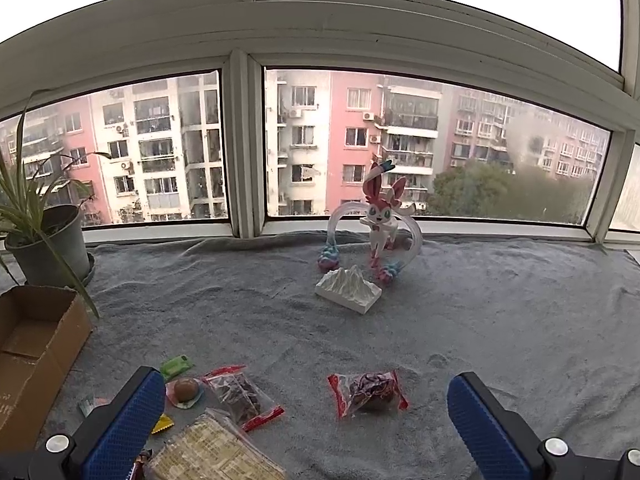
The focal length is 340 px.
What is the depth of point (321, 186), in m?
0.614
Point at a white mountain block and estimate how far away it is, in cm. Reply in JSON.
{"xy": [348, 289], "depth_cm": 47.6}
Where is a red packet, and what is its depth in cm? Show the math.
Pixel: (368, 393)
Edges: (333, 397), (400, 386)
Size in the image = √((400 - 333)² + (397 - 386)²) = 68 px
Real size ≈ 7.0 cm
Depth = focal length · real size / size in the image = 340 · 7.0 / 68 = 35.0 cm
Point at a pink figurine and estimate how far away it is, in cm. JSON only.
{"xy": [376, 234], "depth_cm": 54.4}
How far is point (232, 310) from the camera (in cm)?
46.7
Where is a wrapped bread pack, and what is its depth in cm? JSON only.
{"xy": [220, 474], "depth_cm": 24.0}
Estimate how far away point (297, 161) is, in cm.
58.2
